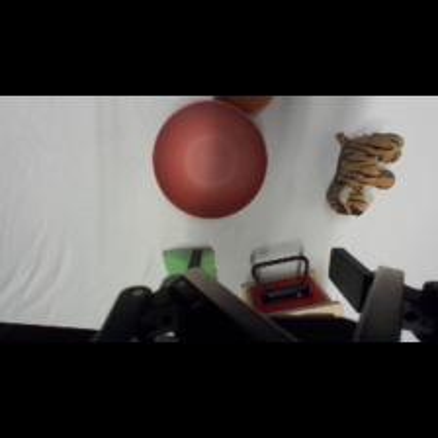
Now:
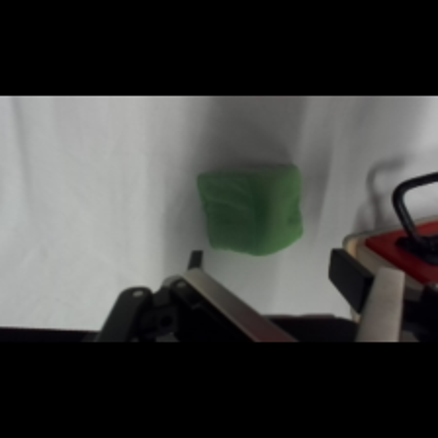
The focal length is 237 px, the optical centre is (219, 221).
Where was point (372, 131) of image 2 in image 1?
[250, 235]
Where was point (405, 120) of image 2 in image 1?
[266, 230]
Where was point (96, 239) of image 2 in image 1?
[109, 280]
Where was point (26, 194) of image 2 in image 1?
[75, 257]
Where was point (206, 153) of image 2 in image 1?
[167, 241]
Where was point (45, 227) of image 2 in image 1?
[83, 273]
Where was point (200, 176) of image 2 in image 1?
[164, 253]
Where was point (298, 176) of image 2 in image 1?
[212, 256]
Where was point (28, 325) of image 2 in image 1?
[68, 324]
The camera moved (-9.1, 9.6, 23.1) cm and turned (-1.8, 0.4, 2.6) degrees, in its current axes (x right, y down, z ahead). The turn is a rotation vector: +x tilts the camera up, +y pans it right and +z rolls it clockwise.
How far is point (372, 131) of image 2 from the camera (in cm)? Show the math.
Same point in image 1: (250, 235)
Lens distortion: small
Corrected for the turn = (250, 235) rotated by (1.8, -0.4, -2.6) degrees = (249, 226)
Shift in x = 249 - 372 = -123 px
Pixels from centre = 249 - 219 = 30 px
Depth = (focal length · move right - pixels from centre · move ahead) / shift = (237 · (-9.1) - 30 · 23.1) / (-123) = (-2156.7 - 693) / (-123) = -2849.7 / (-123) = 23.2 cm
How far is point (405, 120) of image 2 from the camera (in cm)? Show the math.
Same point in image 1: (266, 230)
Lens distortion: small
Corrected for the turn = (266, 230) rotated by (1.8, -0.4, -2.6) degrees = (264, 220)
Shift in x = 264 - 405 = -141 px
Pixels from centre = 264 - 219 = 45 px
Depth = (focal length · move right - pixels from centre · move ahead) / shift = (237 · (-9.1) - 45 · 23.1) / (-141) = (-2156.7 - 1039.5) / (-141) = -3196.2 / (-141) = 22.7 cm
